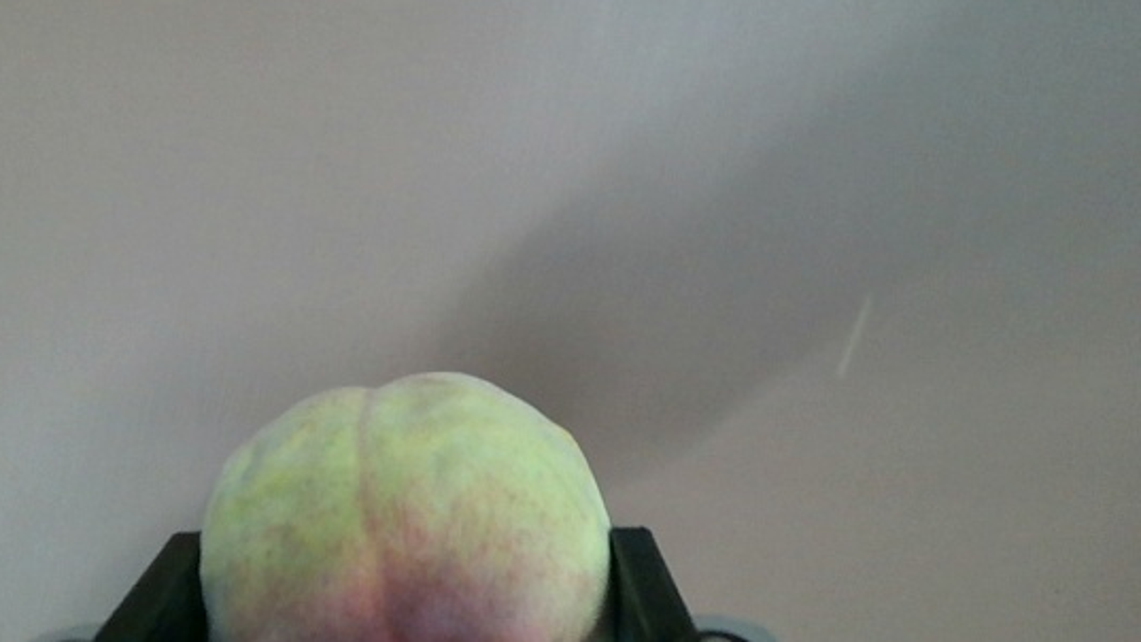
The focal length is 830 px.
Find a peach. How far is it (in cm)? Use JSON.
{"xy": [406, 530], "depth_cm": 12.4}
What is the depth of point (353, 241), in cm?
24.4
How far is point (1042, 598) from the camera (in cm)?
24.1
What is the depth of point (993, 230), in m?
0.238
